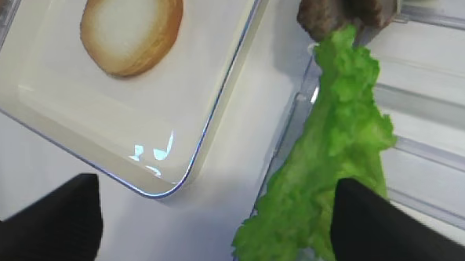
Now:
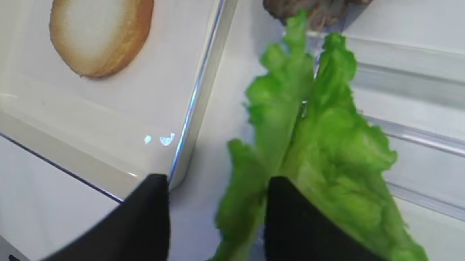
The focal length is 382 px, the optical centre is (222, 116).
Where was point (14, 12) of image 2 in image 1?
[43, 10]
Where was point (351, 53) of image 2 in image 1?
[376, 61]
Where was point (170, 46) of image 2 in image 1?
[195, 53]
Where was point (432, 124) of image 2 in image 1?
[430, 138]
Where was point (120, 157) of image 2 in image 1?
[136, 151]
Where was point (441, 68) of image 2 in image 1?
[440, 90]
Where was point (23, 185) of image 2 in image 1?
[34, 173]
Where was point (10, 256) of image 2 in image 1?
hidden
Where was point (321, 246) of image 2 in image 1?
on the gripper
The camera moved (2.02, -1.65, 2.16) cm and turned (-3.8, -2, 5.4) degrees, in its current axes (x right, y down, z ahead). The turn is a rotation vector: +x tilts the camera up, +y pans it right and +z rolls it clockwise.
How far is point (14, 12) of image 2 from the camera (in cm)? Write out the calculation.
Same point in image 1: (43, 10)
Lens distortion: small
Corrected for the turn = (43, 10) rotated by (3.8, 2, -5.4) degrees = (45, 1)
Shift in x = 45 - 14 = 31 px
Pixels from centre = 45 - 222 = -177 px
Depth = (focal length * move right - pixels from centre * move ahead) / shift = (382 * 2.02 - (-177) * 2.16) / 31 = (771.64 - (-382.32)) / 31 = 1153.96 / 31 = 37.2 cm
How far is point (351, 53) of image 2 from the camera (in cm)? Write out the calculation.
Same point in image 1: (376, 61)
Lens distortion: small
Corrected for the turn = (376, 61) rotated by (3.8, 2, -5.4) degrees = (387, 18)
Shift in x = 387 - 351 = 36 px
Pixels from centre = 387 - 222 = 165 px
Depth = (focal length * move right - pixels from centre * move ahead) / shift = (382 * 2.02 - 165 * 2.16) / 36 = (771.64 - 356.4) / 36 = 415.24 / 36 = 11.5 cm
